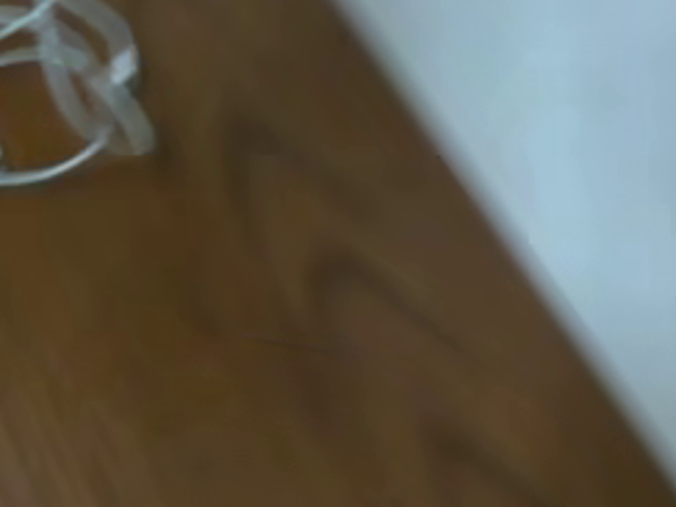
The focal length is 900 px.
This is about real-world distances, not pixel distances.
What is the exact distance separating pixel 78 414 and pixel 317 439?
111 mm

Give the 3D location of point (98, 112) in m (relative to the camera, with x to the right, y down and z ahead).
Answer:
(-0.125, -0.073, 0.475)

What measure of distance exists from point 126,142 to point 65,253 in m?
0.071

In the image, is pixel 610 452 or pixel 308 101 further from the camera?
pixel 308 101

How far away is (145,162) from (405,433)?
0.193 m

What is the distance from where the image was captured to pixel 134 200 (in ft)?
1.508

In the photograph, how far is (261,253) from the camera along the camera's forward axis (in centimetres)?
46.4

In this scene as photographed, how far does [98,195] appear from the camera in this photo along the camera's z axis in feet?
1.493

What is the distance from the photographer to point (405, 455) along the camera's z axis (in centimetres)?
43.7

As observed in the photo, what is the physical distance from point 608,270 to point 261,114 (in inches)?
7.99

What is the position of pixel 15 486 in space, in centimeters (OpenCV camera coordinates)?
(-14.0, 10.1, 38.6)

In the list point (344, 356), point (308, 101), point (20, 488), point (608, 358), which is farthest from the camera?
point (308, 101)

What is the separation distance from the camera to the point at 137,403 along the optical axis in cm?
41.5

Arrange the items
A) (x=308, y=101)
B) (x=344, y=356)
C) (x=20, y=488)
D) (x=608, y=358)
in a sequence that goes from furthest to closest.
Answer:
(x=308, y=101), (x=608, y=358), (x=344, y=356), (x=20, y=488)

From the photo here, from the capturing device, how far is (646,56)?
0.384 m

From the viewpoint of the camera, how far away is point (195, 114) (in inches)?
19.27

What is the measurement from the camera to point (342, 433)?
1.422 ft

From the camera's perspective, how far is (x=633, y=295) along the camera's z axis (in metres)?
0.449

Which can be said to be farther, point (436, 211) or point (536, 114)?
point (436, 211)

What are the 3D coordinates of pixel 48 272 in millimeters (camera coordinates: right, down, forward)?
(-138, 10, 431)

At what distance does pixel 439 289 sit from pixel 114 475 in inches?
7.57

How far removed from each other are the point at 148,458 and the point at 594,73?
268 mm

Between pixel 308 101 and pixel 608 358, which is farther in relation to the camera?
pixel 308 101
